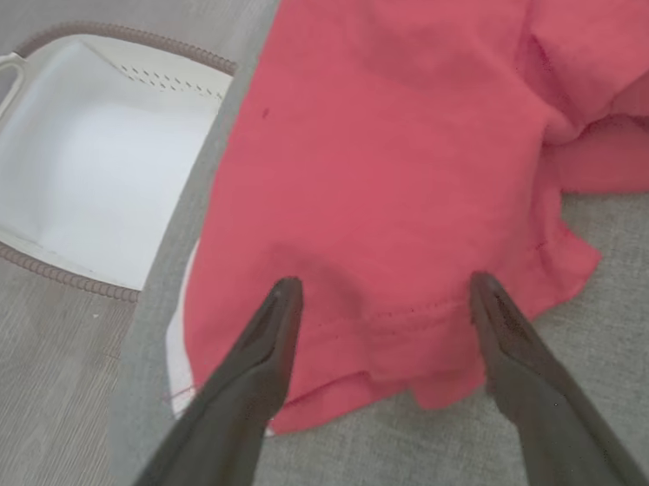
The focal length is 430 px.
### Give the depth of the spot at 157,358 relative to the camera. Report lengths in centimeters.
14.9

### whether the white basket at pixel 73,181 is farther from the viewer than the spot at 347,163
yes

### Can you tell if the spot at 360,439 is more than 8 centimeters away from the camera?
yes

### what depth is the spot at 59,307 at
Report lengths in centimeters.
55.3

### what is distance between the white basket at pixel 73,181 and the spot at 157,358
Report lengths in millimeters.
395

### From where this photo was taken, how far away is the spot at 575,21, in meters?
0.099

